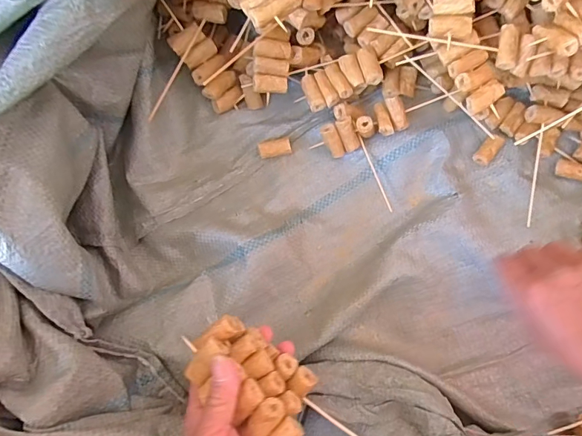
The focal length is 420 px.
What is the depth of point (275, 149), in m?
0.486
